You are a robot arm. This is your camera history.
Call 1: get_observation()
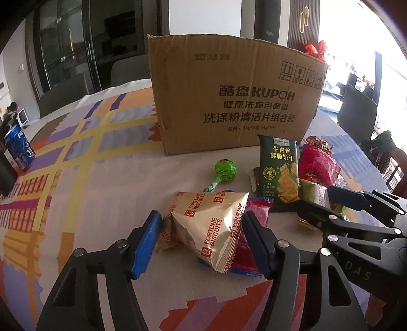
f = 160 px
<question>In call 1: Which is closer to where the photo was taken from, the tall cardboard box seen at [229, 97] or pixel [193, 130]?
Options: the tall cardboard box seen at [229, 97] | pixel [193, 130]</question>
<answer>the tall cardboard box seen at [229, 97]</answer>
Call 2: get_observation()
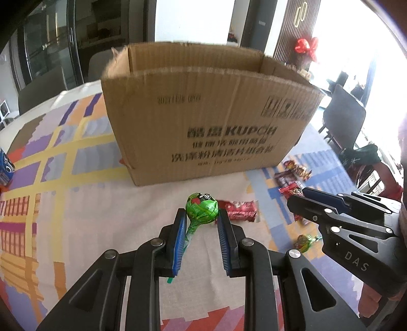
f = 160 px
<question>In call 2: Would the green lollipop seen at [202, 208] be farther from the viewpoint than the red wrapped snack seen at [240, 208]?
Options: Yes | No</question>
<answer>No</answer>
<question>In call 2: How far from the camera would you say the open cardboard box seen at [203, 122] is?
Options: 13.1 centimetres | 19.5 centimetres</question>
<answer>13.1 centimetres</answer>
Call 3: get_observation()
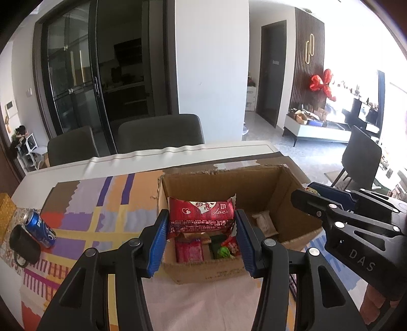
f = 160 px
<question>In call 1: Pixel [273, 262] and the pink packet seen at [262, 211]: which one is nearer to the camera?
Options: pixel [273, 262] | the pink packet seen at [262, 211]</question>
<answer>pixel [273, 262]</answer>
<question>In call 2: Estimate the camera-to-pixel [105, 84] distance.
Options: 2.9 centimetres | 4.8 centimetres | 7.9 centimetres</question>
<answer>7.9 centimetres</answer>
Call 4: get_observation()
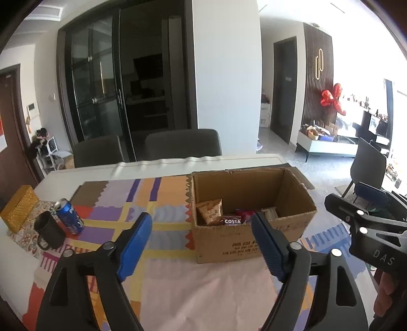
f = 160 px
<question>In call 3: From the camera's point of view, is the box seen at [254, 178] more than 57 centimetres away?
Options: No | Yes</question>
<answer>No</answer>
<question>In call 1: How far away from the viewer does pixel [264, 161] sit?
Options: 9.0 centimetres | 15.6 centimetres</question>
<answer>15.6 centimetres</answer>
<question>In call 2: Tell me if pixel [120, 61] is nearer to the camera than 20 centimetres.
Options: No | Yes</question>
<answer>Yes</answer>
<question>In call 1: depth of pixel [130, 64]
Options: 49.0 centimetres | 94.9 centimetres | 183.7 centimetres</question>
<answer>49.0 centimetres</answer>
